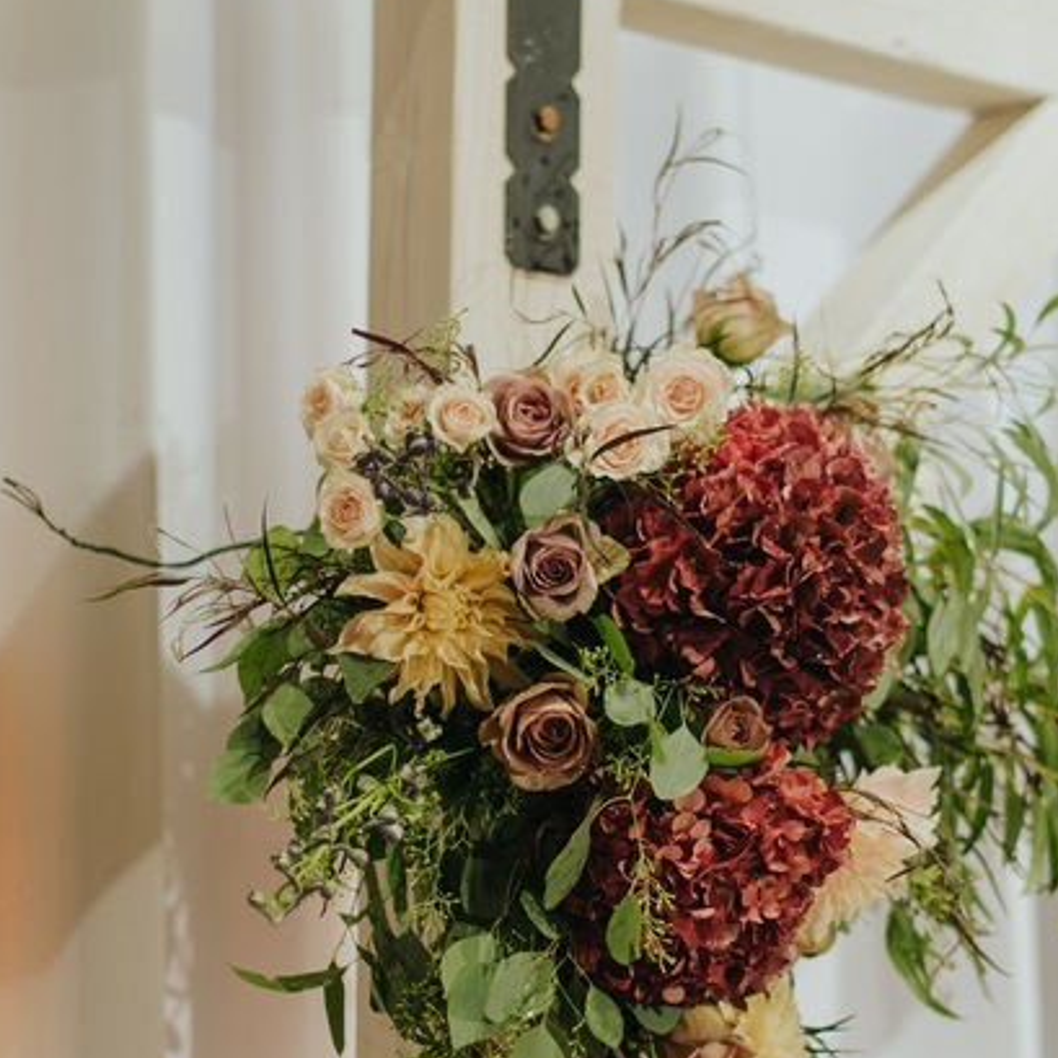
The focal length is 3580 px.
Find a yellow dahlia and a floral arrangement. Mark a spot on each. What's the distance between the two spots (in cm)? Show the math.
Yellow dahlia: at (438, 614), depth ≈ 146.7 cm
Floral arrangement: at (647, 896), depth ≈ 146.6 cm
Difference across the image ≈ 14.4 cm
Depth difference = 146.7 − 146.6 = 0.1 cm
Total distance = √(difference across the image² + depth difference²) = √(14.4² + 0.1²) = 14.4 cm
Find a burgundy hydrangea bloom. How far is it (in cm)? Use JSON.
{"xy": [769, 570], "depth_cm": 147.3}
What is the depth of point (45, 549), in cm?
179.5
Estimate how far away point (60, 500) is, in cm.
179.9
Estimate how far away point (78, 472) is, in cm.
180.3
